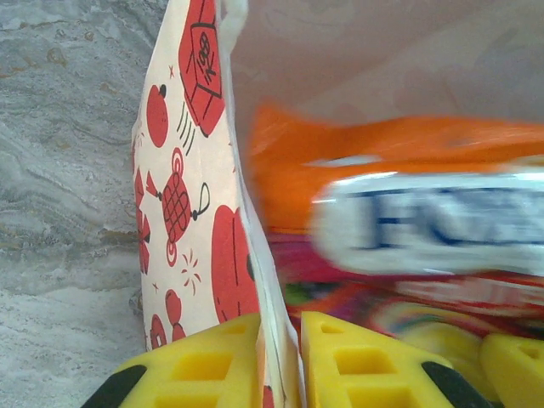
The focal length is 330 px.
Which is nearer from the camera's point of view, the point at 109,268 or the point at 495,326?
the point at 495,326

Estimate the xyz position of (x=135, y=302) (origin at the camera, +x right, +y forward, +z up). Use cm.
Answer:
(-11.8, 27.7, -8.2)

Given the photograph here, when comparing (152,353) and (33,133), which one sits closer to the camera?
(152,353)

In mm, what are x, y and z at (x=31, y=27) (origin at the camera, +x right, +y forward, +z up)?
(-198, 267, 143)

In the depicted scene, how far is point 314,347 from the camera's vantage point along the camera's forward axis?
69 mm

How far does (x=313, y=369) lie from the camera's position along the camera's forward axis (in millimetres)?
62

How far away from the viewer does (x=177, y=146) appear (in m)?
0.171

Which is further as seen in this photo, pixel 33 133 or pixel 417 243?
pixel 33 133

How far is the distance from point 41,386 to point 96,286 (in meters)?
0.076

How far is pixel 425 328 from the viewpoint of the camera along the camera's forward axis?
129 mm

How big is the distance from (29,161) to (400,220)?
27.4 centimetres

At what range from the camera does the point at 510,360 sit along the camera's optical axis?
0.360 feet

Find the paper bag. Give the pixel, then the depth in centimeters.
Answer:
(183, 213), 17.1 centimeters

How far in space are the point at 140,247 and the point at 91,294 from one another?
5.3cm

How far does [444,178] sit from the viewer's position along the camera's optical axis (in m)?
0.115

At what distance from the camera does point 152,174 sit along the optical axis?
219 mm

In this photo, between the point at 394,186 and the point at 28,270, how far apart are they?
0.265 m

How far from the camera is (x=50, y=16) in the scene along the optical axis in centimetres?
27.5
